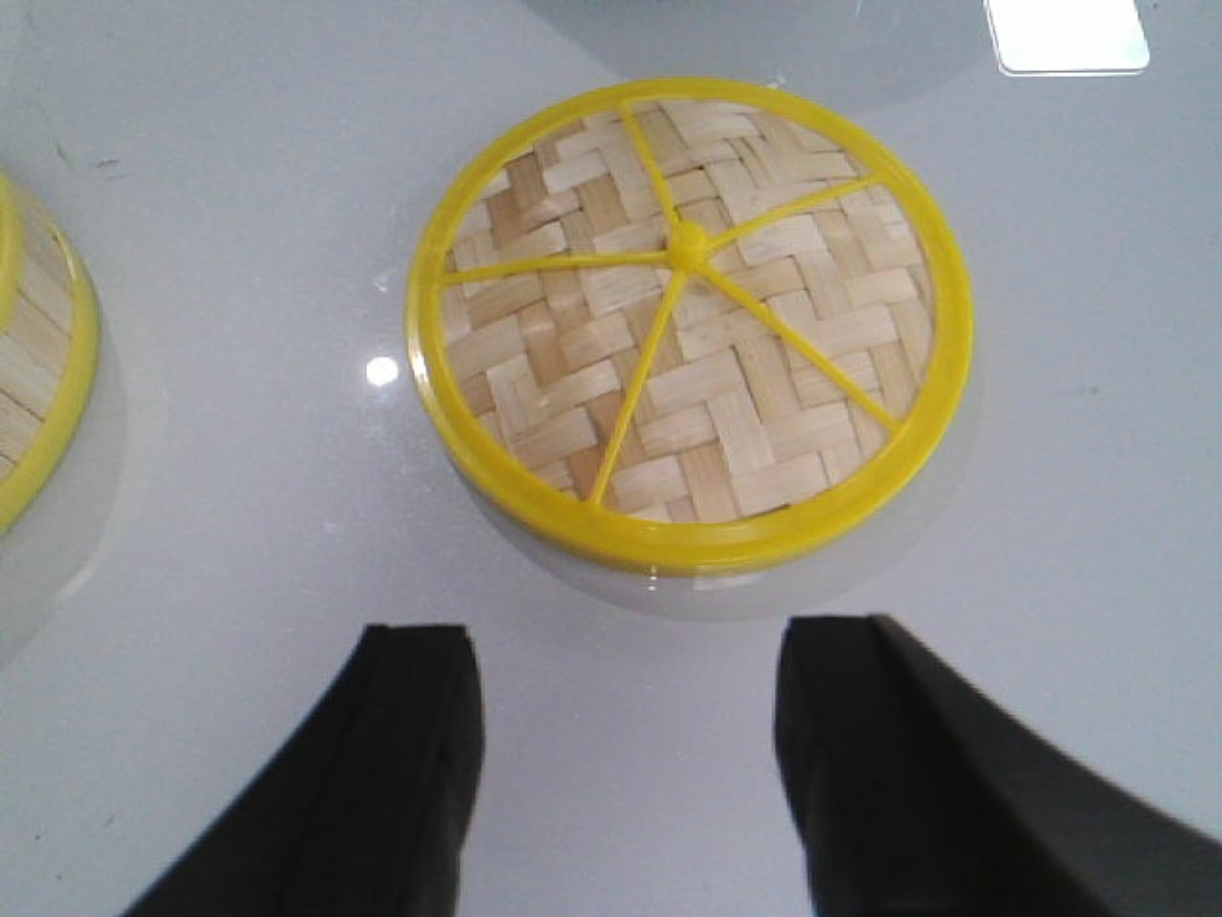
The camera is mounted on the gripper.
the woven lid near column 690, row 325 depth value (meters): 0.34
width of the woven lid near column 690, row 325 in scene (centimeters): 22
